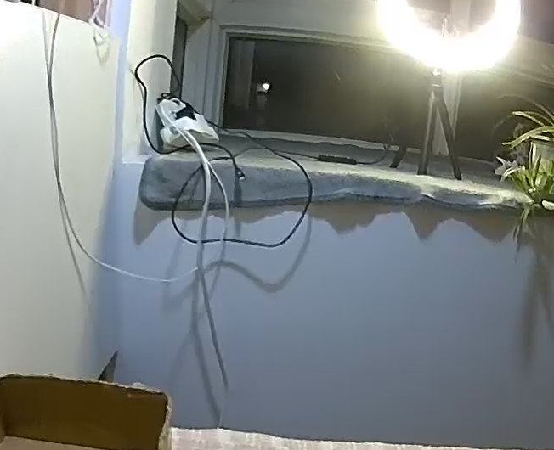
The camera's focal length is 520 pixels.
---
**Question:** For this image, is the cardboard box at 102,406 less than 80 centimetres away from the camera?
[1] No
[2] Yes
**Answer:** 2

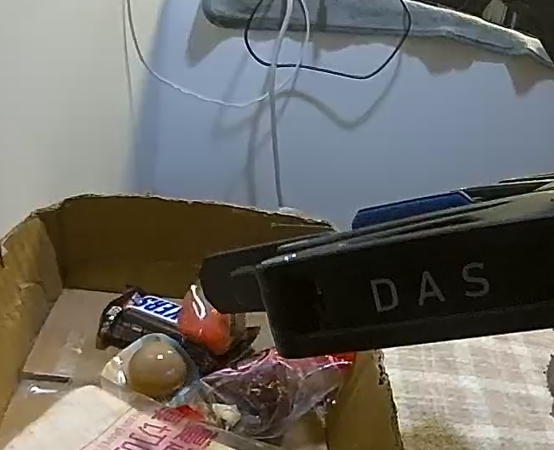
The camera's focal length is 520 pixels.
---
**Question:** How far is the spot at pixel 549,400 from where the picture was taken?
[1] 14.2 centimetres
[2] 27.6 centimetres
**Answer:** 2

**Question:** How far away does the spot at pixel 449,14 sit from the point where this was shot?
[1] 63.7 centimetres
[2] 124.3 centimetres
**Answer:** 1

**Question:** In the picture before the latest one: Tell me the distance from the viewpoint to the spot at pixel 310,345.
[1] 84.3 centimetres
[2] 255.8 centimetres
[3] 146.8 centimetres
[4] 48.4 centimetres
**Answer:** 1

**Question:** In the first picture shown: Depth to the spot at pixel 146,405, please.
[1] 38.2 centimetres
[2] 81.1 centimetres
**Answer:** 1

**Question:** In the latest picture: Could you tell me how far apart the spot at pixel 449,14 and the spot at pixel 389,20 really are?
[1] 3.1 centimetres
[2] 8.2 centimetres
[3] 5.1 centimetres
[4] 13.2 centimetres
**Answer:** 2

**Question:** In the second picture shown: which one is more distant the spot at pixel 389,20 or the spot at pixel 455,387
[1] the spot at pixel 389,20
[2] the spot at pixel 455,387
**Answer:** 1

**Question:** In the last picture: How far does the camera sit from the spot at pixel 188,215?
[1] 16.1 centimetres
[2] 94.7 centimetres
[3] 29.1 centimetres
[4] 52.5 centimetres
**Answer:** 3

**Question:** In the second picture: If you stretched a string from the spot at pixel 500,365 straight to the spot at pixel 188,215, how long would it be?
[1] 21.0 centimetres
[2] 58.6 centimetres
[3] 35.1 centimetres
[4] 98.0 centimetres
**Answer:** 1

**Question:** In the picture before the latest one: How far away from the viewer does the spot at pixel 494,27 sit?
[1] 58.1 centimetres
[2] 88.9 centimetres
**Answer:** 2

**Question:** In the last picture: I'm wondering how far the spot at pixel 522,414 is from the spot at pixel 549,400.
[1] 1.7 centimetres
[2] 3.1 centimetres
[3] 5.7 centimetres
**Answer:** 2

